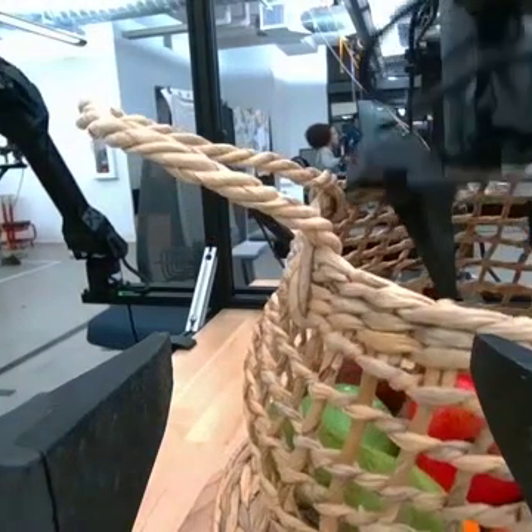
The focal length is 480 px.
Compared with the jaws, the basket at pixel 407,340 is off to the right.
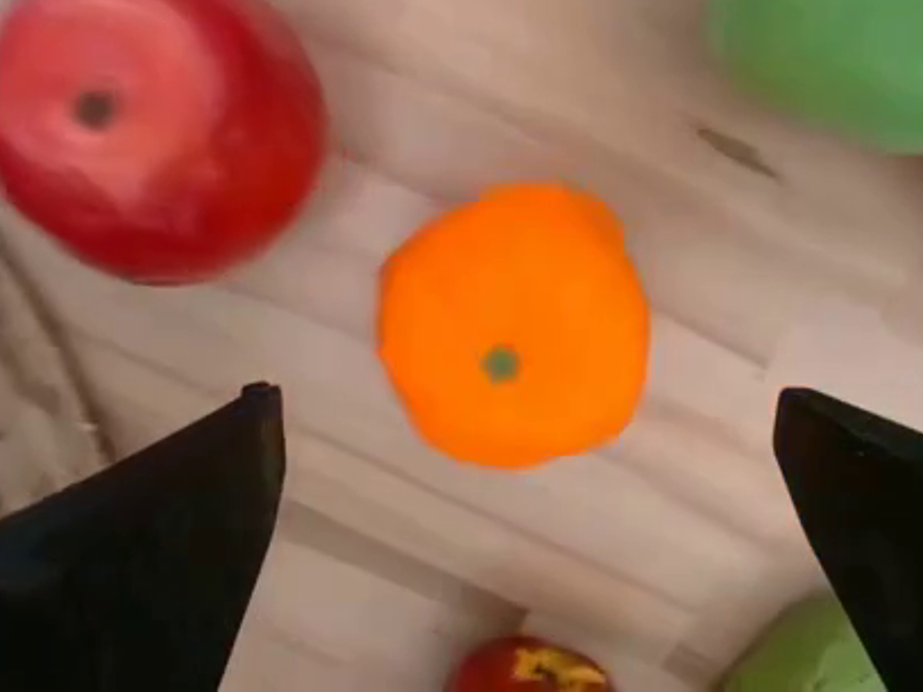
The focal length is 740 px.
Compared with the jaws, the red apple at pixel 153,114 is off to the left.
